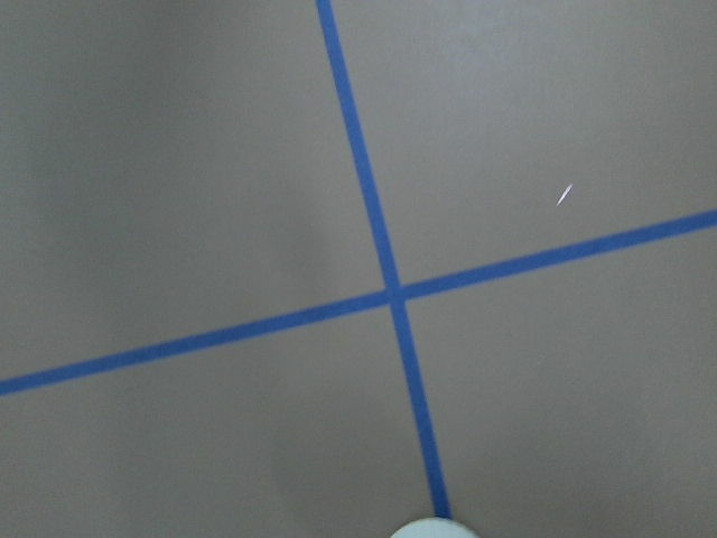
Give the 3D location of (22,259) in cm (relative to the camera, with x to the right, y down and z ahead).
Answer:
(-23.0, -0.5, 35.3)

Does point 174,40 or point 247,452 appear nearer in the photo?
point 247,452

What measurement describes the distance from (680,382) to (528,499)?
0.380 feet

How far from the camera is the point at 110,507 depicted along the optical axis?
1.094 feet

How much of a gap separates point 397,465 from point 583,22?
12.10 inches

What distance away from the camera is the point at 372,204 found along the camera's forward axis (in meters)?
0.34

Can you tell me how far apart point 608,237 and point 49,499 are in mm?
397

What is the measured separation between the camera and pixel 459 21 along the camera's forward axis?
34.2cm

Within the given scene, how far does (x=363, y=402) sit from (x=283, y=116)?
195mm

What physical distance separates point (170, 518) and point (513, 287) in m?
0.26

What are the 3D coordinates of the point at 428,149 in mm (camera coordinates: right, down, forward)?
(45, -77, 337)

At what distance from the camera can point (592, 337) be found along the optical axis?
0.32 m

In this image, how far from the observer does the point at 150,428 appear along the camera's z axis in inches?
13.22

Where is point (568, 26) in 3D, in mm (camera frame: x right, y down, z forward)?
(136, -157, 336)

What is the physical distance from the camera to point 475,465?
318 millimetres

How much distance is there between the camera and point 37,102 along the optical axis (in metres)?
0.36

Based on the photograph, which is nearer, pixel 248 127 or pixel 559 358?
pixel 559 358

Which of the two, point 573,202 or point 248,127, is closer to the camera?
point 573,202

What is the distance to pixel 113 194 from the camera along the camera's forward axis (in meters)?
0.35

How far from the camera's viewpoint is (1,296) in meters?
0.35

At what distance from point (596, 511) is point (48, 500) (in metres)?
0.35
